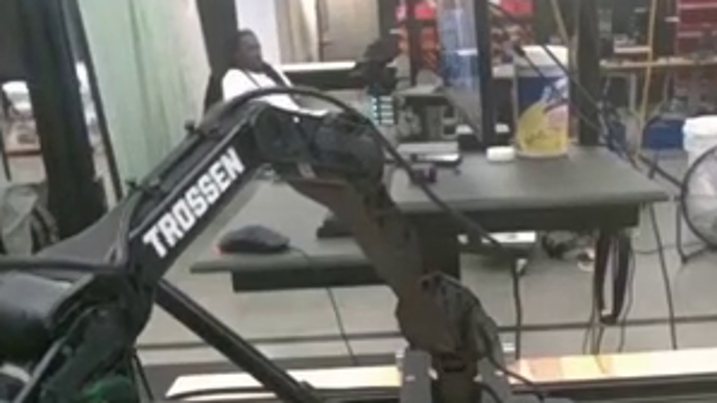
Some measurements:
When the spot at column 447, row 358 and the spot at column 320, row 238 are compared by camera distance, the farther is the spot at column 320, row 238.
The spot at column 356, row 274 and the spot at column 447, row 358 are 0.4 m apart.
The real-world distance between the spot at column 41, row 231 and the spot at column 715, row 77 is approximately 3.9 m.
